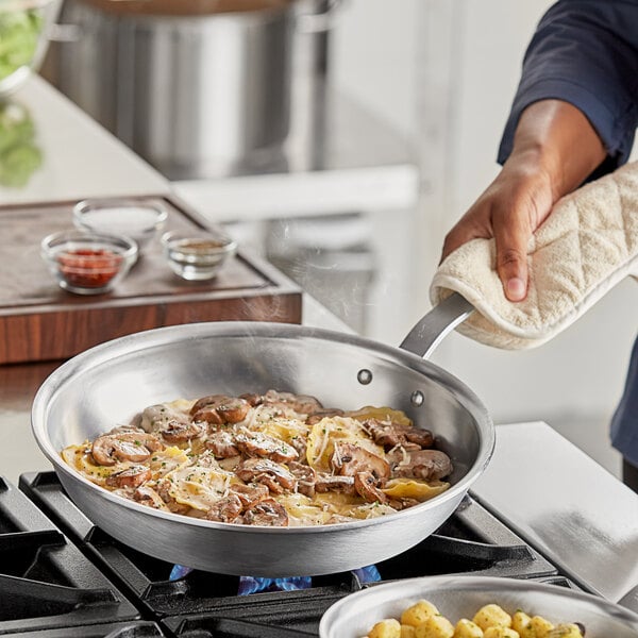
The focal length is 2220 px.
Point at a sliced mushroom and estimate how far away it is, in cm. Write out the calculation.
Location: (124, 448)
Edges: (90, 451), (162, 443)
Apparent size = √((162 - 90)² + (451 - 443)²) = 72 px
Real size ≈ 4.5 cm
Distance from the camera = focal length · real size / apparent size = 2220 · 4.5 / 72 = 138.8 cm
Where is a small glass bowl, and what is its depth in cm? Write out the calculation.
Location: (88, 259)
Edges: (43, 257), (134, 262)
Apparent size = √((134 - 43)² + (262 - 257)²) = 91 px
Real size ≈ 7.5 cm
Distance from the camera = focal length · real size / apparent size = 2220 · 7.5 / 91 = 183.0 cm
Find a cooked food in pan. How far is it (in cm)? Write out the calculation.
Location: (266, 460)
Edges: (62, 454), (451, 467)
Apparent size = √((451 - 62)² + (467 - 454)²) = 389 px
Real size ≈ 24.6 cm
Distance from the camera = focal length · real size / apparent size = 2220 · 24.6 / 389 = 140.4 cm
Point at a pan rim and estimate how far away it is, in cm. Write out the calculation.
Location: (261, 331)
Edges: (37, 395), (493, 430)
Apparent size = √((493 - 37)² + (430 - 395)²) = 457 px
Real size ≈ 29.8 cm
Distance from the camera = focal length · real size / apparent size = 2220 · 29.8 / 457 = 144.8 cm
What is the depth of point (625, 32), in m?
1.832
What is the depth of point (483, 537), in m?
1.422
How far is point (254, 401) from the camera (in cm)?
148.8
